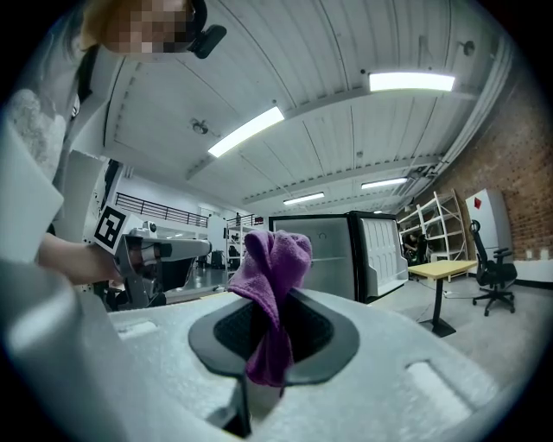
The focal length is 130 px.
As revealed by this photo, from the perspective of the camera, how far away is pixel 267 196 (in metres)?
3.784

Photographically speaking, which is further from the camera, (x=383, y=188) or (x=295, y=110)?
(x=383, y=188)

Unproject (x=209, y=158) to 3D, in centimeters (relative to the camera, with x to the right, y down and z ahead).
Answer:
(-132.3, -124.5, 222.4)

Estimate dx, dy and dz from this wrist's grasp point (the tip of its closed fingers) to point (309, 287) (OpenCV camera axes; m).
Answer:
(0.198, 0.332, 0.610)

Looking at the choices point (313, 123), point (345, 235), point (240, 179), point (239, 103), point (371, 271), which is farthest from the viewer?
point (240, 179)

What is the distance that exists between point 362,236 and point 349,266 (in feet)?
0.519

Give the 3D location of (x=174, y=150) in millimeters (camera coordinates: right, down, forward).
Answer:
(-1903, -1332, 1871)

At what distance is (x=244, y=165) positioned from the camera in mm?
2545

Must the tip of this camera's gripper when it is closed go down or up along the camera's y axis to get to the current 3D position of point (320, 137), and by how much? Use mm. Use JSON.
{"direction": "up", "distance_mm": 1476}

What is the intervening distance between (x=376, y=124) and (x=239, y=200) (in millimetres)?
4009

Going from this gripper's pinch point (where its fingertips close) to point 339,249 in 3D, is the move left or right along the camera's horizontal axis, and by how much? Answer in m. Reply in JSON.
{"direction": "right", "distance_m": 0.348}

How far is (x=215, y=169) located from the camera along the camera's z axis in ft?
8.423

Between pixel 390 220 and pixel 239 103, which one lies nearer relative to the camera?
pixel 390 220

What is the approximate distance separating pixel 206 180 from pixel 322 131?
2.785 m

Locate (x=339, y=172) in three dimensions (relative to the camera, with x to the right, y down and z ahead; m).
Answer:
(1.486, -1.211, 2.867)

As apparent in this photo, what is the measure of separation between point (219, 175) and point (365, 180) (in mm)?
3682

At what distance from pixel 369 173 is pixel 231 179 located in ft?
10.927

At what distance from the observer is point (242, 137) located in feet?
4.927

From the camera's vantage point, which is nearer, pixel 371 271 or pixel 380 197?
pixel 371 271

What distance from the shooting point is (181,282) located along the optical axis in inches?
6.79

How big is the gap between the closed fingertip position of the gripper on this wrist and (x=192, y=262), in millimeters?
147

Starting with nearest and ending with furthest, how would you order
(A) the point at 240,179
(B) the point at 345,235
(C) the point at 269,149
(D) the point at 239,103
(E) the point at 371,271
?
(E) the point at 371,271
(B) the point at 345,235
(D) the point at 239,103
(C) the point at 269,149
(A) the point at 240,179

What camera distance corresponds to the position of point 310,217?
608 mm

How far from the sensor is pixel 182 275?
17.4 cm

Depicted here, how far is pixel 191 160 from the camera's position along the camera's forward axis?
2.202 metres

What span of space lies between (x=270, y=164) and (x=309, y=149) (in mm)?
859

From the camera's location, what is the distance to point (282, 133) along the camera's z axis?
6.017 feet
